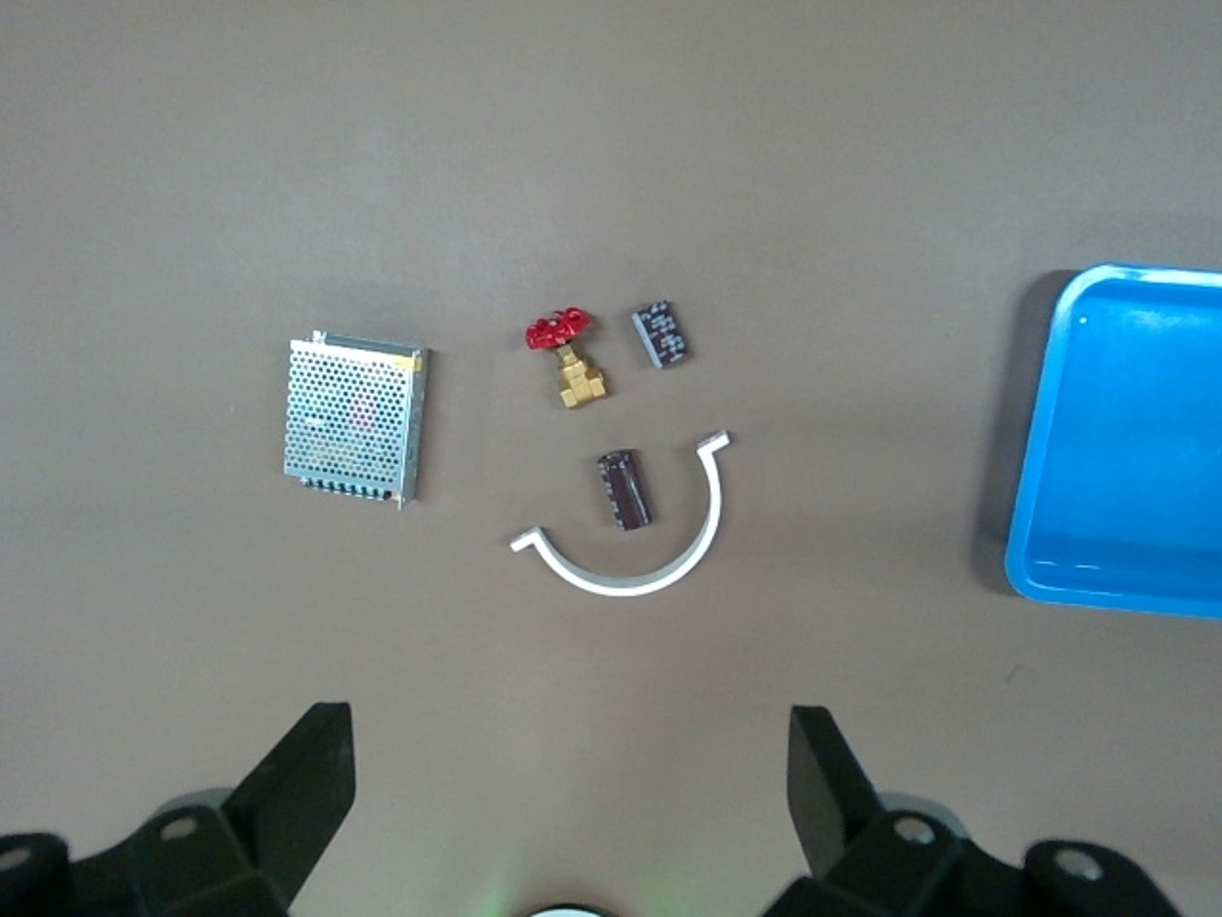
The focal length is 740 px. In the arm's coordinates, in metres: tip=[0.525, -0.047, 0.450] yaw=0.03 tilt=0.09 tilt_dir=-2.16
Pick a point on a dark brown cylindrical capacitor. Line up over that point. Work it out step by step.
Dark brown cylindrical capacitor: pixel (617, 467)
Going straight down, the gripper lands at: (632, 455)
Offset right in the picture ~ -0.012 m
Offset up in the picture ~ -0.008 m
Picture right, in the arm's axes = (cos(yaw), sin(yaw)) = (cos(0.03), sin(0.03)) = (1.000, 0.030)
Picture up, in the arm's axes = (-sin(yaw), cos(yaw)) = (-0.030, 1.000)
Move = offset right * picture right + offset up * picture up = -0.012 * (1.000, 0.030) + (-0.008) * (-0.030, 1.000) = (-0.012, -0.008) m
Goal = tip + move = (0.525, -0.047) + (-0.012, -0.008) = (0.513, -0.055) m
Length of the move = sqrt((-0.012)**2 + (-0.008)**2) = 0.014 m
Lined up already (within 0.02 m)? 0.014 < 0.02, so yes
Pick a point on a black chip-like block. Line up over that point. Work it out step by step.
Black chip-like block: pixel (655, 323)
Going straight down, the gripper lands at: (632, 455)
Offset right in the picture ~ 0.019 m
Offset up in the picture ~ 0.104 m
Picture right, in the arm's axes = (cos(yaw), sin(yaw)) = (cos(0.03), sin(0.03)) = (1.000, 0.030)
Picture up, in the arm's axes = (-sin(yaw), cos(yaw)) = (-0.030, 1.000)
Move = offset right * picture right + offset up * picture up = 0.019 * (1.000, 0.030) + 0.104 * (-0.030, 1.000) = (0.016, 0.105) m
Goal = tip + move = (0.525, -0.047) + (0.016, 0.105) = (0.541, 0.058) m
Length of the move = sqrt(0.016**2 + 0.105**2) = 0.106 m
Lined up already (within 0.02 m)? 0.106 >= 0.02, so no
